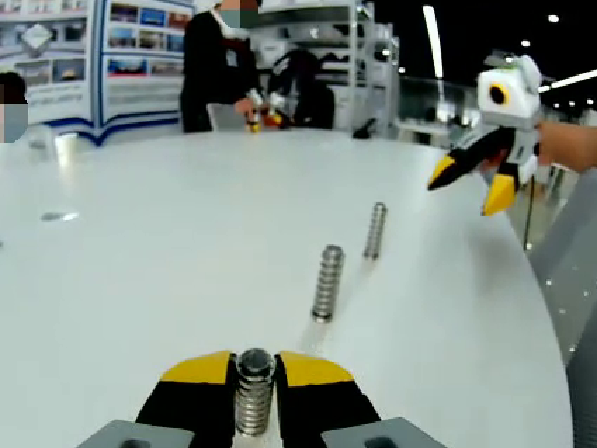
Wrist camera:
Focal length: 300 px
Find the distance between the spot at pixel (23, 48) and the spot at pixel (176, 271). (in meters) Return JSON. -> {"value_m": 2.085}
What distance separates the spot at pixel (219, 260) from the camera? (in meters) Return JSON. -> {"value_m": 0.274}
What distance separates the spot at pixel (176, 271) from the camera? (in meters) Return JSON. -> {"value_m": 0.247}
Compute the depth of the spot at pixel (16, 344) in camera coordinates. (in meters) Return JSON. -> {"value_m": 0.123}
